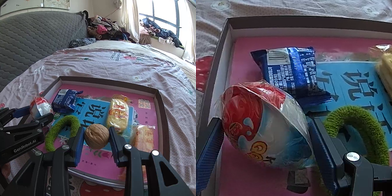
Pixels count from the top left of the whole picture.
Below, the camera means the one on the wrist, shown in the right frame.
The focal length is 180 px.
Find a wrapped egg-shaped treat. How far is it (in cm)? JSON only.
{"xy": [268, 129], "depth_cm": 9.7}
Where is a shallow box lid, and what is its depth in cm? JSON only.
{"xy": [317, 23], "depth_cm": 22.5}
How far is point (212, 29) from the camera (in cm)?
24.7
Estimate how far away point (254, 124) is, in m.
0.097
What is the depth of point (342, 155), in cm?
7.9
